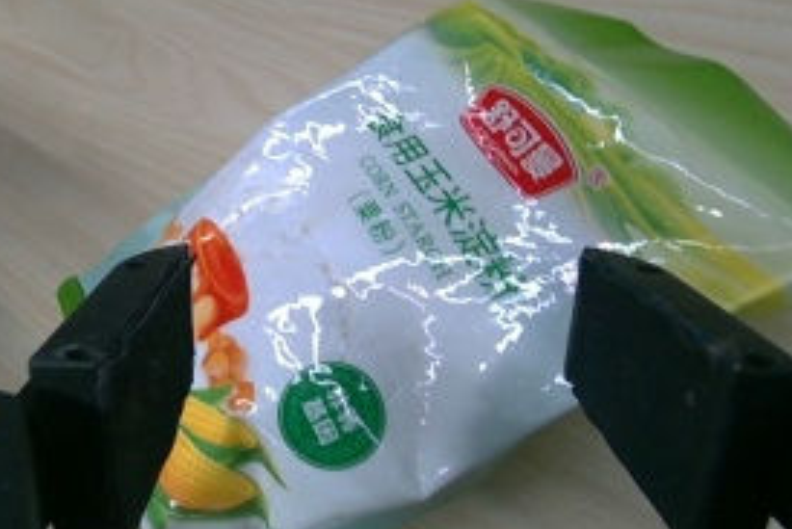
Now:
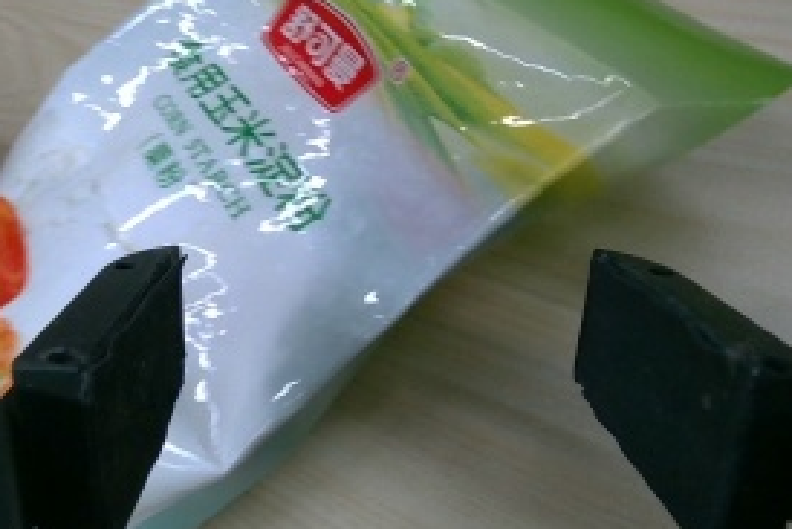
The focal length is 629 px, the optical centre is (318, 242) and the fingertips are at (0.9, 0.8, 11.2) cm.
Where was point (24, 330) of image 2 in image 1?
[249, 349]
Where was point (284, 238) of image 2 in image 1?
[483, 305]
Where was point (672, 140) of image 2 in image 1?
out of view
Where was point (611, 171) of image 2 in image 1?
out of view
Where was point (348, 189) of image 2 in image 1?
[544, 271]
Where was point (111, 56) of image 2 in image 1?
[316, 111]
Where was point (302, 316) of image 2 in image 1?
[504, 377]
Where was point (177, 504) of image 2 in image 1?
[369, 520]
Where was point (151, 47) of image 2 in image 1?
[354, 110]
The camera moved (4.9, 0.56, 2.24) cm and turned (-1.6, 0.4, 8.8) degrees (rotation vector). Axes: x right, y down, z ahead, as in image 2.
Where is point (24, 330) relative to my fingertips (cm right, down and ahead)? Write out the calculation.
In image 1: (249, 349)
Lens distortion: small
Without the rotation = (249, 349) rotated by (1.6, -0.4, -8.8) degrees = (261, 341)
Parallax in x = 261 - 24 = 237 px
Pixels from centre = 261 - 318 = -57 px
Depth = (focal length * move right - pixels from centre * move ahead) / parallax = (629 * 4.9 - (-57) * 2.24) / 237 = (3082.1 - (-127.68)) / 237 = 3209.78 / 237 = 13.5 cm
Right of the camera = (x - centre x) * depth / focal length = (24 - 318) * 13.5 / 629 = -6.3 cm
Down from the camera = (y - centre y) * depth / focal length = (330 - 242) * 13.5 / 629 = 1.9 cm
From the fingertips = (right, down, depth) - fingertips = (-6.3, 1.9, 13.5) - (0.9, 0.8, 11.2) = (-7.2, 1.1, 2.3) cm
If I closed now, would that point be between the fingertips? no
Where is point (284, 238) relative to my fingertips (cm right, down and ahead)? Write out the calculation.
In image 1: (483, 305)
Lens distortion: small
Without the rotation = (483, 305) rotated by (1.6, -0.4, -8.8) degrees = (484, 262)
Parallax in x = 484 - 284 = 200 px
Pixels from centre = 484 - 318 = 166 px
Depth = (focal length * move right - pixels from centre * move ahead) / parallax = (629 * 4.9 - 166 * 2.24) / 200 = (3082.1 - 371.84) / 200 = 2710.26 / 200 = 13.6 cm
Right of the camera = (x - centre x) * depth / focal length = (284 - 318) * 13.6 / 629 = -0.7 cm
Down from the camera = (y - centre y) * depth / focal length = (238 - 242) * 13.6 / 629 = -0.1 cm
From the fingertips = (right, down, depth) - fingertips = (-0.7, -0.1, 13.6) - (0.9, 0.8, 11.2) = (-1.6, -0.9, 2.4) cm
If I closed now, would that point be between the fingertips? no
